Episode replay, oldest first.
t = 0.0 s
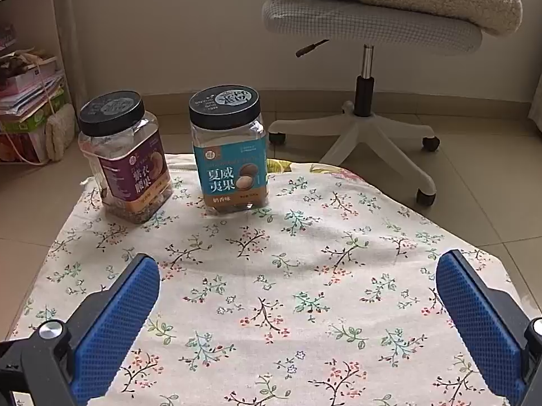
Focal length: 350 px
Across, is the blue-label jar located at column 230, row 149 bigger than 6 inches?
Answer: No.
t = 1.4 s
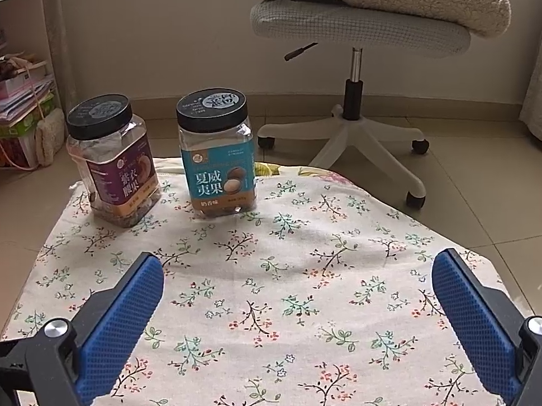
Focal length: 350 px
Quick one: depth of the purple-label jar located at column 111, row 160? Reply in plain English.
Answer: Looks like 15.3 inches.
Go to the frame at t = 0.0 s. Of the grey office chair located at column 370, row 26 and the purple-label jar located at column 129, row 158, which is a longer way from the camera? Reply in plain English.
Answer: The grey office chair.
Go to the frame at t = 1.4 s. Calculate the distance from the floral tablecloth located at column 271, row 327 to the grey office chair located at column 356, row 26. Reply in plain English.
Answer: They're about 21.2 inches apart.
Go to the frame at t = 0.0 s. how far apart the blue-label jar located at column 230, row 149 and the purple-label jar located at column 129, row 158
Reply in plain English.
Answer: Somewhere around 5.2 inches.
